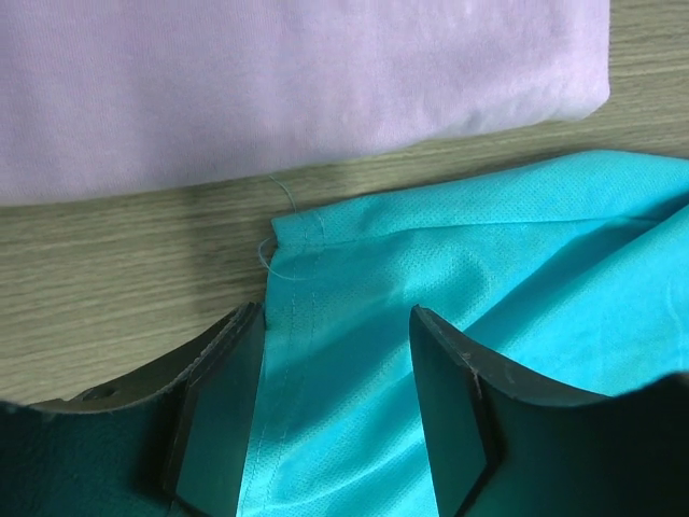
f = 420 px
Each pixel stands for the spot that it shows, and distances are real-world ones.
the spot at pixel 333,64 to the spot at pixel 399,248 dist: 70 mm
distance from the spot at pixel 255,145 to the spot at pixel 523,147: 120 mm
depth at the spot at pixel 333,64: 130 mm
